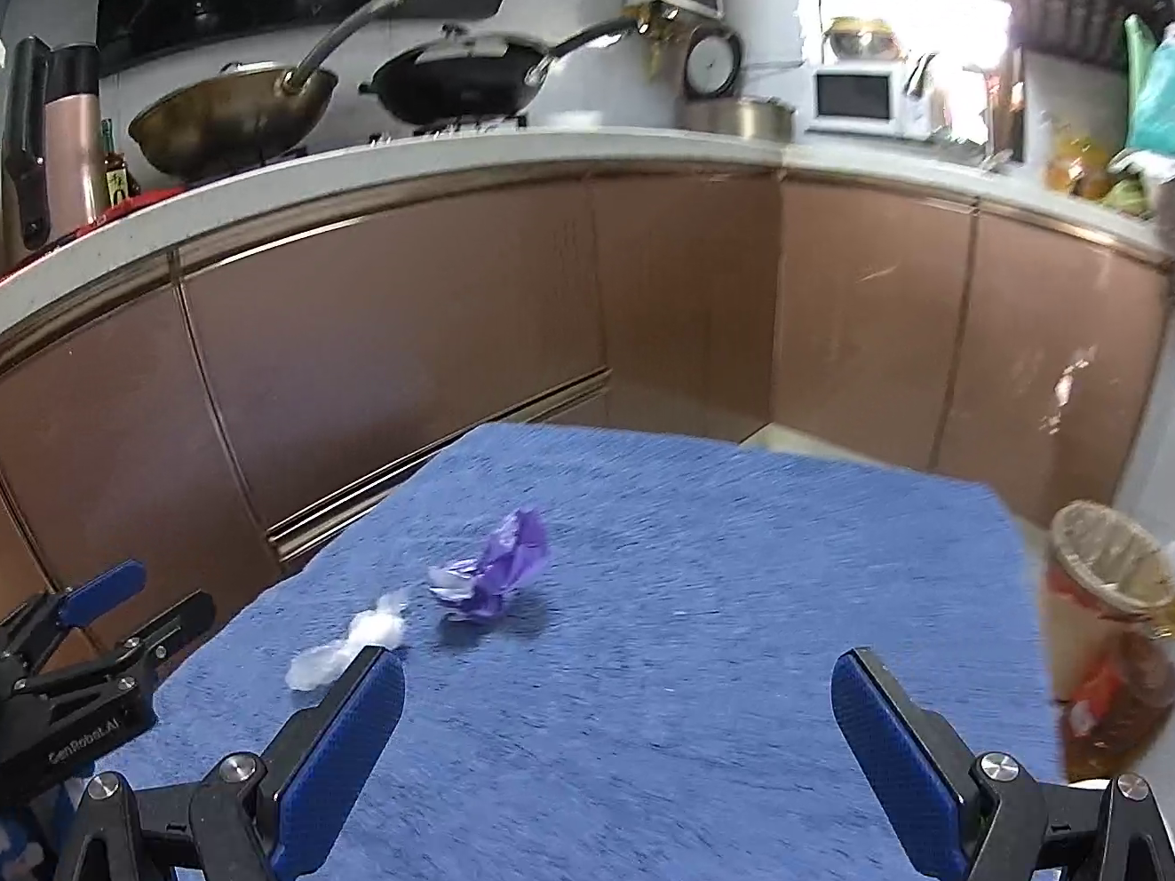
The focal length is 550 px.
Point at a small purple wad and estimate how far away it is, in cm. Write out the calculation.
Location: (476, 590)
Endpoints: (446, 606), (546, 537)
Apparent size = √((546 - 446)² + (606 - 537)²) = 121 px
Physical size ≈ 8.0 cm
Depth = focal length · physical size / apparent size = 550 · 8.0 / 121 = 36.4 cm
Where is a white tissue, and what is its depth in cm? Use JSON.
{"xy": [318, 666], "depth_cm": 30.9}
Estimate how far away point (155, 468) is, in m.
0.400
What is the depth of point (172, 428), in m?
0.404
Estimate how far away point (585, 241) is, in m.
0.724
